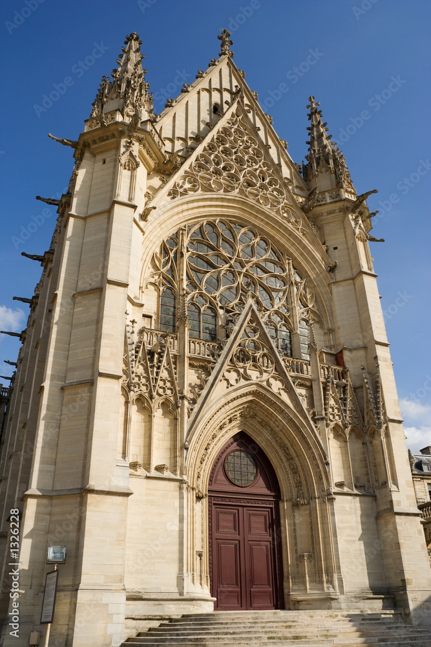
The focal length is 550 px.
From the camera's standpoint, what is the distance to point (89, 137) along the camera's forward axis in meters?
15.2

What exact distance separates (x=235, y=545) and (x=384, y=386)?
19.5 feet

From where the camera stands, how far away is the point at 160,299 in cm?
1523

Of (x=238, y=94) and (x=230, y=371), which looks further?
(x=238, y=94)

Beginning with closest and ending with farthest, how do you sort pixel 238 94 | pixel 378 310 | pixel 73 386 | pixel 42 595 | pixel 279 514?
pixel 42 595
pixel 73 386
pixel 279 514
pixel 378 310
pixel 238 94

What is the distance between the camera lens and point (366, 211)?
19.1 metres

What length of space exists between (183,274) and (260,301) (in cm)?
253

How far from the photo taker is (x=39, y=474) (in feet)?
35.5

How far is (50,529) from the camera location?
410 inches

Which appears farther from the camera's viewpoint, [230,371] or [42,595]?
[230,371]

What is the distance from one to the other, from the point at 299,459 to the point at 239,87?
47.7ft

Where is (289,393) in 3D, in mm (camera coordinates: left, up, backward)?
(-2002, -1889, -14750)

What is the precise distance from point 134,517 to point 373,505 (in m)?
6.46

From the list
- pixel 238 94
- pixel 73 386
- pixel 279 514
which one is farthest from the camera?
pixel 238 94

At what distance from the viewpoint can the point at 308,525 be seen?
542 inches

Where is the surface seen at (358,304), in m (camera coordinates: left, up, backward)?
(-4.48, 0.60, -17.19)

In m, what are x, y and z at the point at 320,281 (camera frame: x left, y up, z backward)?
(-3.44, 1.37, -17.98)

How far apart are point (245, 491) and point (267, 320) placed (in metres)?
5.11

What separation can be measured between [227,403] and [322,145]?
1172 centimetres

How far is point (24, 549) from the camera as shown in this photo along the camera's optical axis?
10.1 m

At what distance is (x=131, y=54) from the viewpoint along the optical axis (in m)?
17.6

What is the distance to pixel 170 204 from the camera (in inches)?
648

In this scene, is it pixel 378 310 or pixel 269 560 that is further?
pixel 378 310
